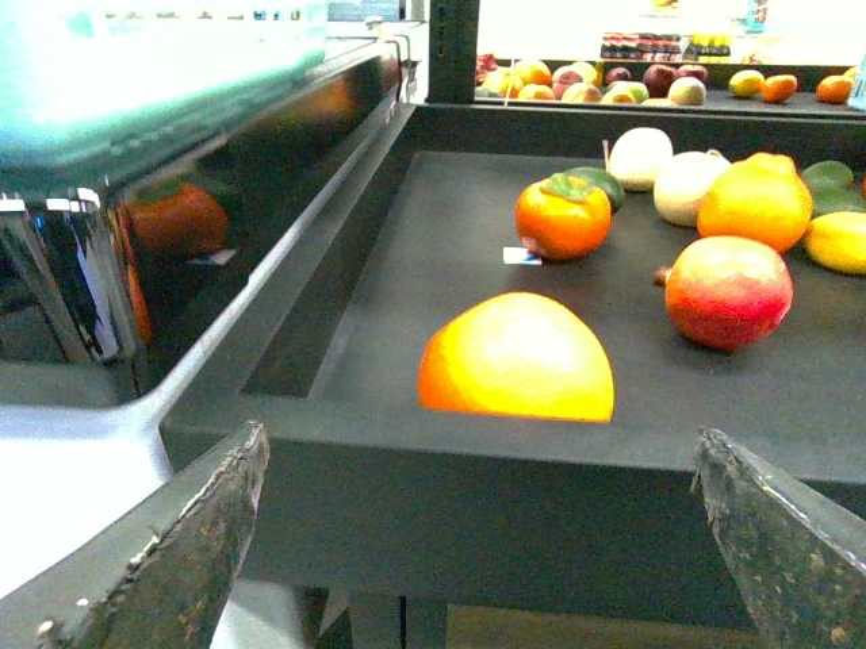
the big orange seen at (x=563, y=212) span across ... 85 mm
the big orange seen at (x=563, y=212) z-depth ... 474 mm
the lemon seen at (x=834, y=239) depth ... 473 mm
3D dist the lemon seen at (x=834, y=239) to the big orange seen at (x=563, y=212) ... 242 mm
